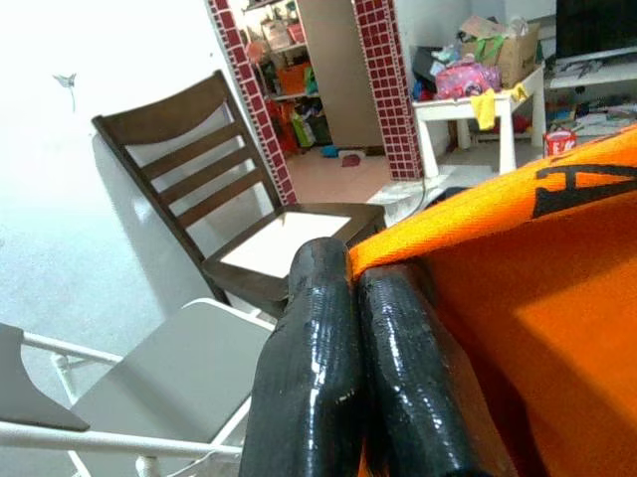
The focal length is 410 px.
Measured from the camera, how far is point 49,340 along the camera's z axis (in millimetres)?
788

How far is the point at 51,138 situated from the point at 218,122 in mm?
446

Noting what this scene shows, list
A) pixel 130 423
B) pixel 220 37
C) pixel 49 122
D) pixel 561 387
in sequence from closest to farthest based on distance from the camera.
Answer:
pixel 561 387, pixel 130 423, pixel 49 122, pixel 220 37

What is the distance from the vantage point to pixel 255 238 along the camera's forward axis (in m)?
1.156

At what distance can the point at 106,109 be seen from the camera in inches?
39.93

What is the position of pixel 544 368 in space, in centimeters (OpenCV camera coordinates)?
(5.4, 3.1, 9.7)

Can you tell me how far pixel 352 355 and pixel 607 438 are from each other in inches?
3.21

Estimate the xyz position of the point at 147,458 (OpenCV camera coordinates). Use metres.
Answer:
(-0.233, 0.295, 0.540)

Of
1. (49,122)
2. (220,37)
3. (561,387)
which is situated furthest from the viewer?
(220,37)

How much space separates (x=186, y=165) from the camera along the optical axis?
1164 millimetres

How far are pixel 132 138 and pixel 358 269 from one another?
110.9 centimetres

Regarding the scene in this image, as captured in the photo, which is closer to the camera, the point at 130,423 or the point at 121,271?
the point at 130,423

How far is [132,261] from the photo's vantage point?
3.553 ft

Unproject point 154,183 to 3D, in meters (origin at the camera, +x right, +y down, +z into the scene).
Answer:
(-0.453, -0.149, 1.095)

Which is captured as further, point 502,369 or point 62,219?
point 62,219

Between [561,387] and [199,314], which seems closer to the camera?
[561,387]

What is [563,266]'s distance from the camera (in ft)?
0.301

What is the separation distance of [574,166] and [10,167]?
1.104 metres

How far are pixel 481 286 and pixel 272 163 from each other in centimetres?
132.7

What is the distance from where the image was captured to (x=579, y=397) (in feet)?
0.322

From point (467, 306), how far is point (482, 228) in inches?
1.12

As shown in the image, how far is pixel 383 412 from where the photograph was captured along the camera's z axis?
5.8cm

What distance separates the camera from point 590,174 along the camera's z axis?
7.3cm
